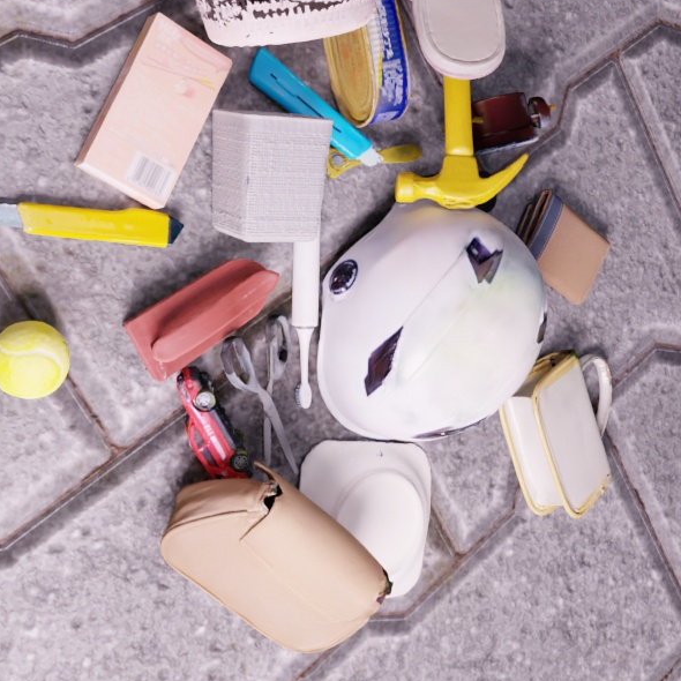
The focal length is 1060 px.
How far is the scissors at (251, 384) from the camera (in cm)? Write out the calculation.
Edges: (283, 315), (291, 473)
Actual span parallel to the image plane ≈ 15.1 cm
Span in the image = √((291 − 283)² + (473 − 315)²) = 158 px
Depth = focal length × actual span / span in the image = 1060 × 15.1 / 158 = 101.3 cm
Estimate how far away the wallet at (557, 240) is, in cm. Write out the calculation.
Edges: (523, 214), (595, 279)
Actual span parallel to the image plane ≈ 11.0 cm
Span in the image = √((595 − 523)² + (279 − 214)²) = 97 px
Depth = focal length × actual span / span in the image = 1060 × 11.0 / 97 = 120.2 cm
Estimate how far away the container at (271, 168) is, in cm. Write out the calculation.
Edges: (271, 113), (271, 242)
Actual span parallel to the image plane ≈ 11.9 cm
Span in the image = 242 − 113 = 129 px
Depth = focal length × actual span / span in the image = 1060 × 11.9 / 129 = 97.8 cm
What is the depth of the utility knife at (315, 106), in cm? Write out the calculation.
Edges: (253, 59), (373, 165)
Actual span parallel to the image plane ≈ 15.6 cm
Span in the image = √((373 − 253)² + (165 − 59)²) = 160 px
Depth = focal length × actual span / span in the image = 1060 × 15.6 / 160 = 103.3 cm
